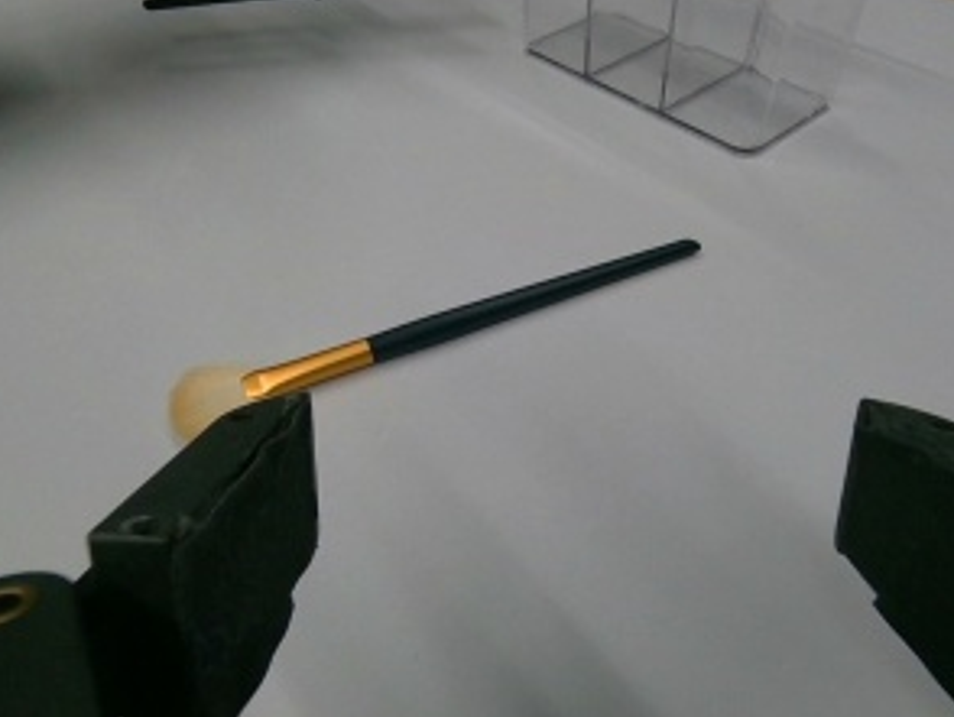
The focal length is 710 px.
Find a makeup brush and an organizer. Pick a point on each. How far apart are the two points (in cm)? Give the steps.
Makeup brush: pixel (215, 387), depth ≈ 19.1 cm
Organizer: pixel (721, 60), depth ≈ 24.8 cm
Difference across the image ≈ 19.3 cm
Depth difference = 24.8 − 19.1 = 5.7 cm
Straight-line distance = √(difference across the image² + depth difference²) = √(19.3² + 5.7²) = 20.1 cm
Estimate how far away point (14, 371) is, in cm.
21.2
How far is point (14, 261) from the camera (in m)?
0.247
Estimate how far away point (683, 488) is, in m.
0.172
